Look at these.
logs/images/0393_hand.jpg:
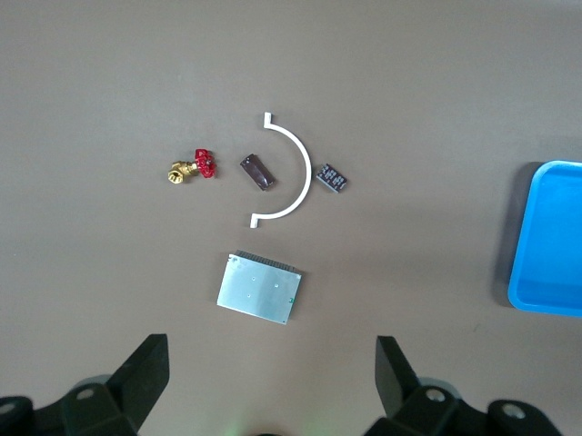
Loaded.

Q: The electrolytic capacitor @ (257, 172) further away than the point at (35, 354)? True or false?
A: False.
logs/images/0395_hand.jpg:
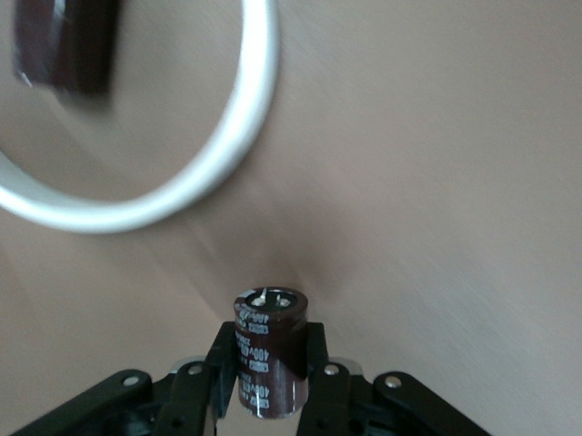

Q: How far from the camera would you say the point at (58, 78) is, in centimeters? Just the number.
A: 14.5
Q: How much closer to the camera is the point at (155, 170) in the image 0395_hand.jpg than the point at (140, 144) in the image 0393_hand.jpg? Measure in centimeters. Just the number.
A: 45.0
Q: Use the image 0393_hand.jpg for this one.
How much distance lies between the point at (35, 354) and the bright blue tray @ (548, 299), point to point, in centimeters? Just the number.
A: 98.7
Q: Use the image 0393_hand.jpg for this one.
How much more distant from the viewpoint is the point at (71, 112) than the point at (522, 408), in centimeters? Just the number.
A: 52.1
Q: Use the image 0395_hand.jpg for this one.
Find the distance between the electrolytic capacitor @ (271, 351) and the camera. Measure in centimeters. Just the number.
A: 13.1
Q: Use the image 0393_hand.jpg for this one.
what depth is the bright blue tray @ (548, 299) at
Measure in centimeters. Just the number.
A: 63.3
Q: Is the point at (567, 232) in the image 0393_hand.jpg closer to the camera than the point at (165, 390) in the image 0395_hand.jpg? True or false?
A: False.
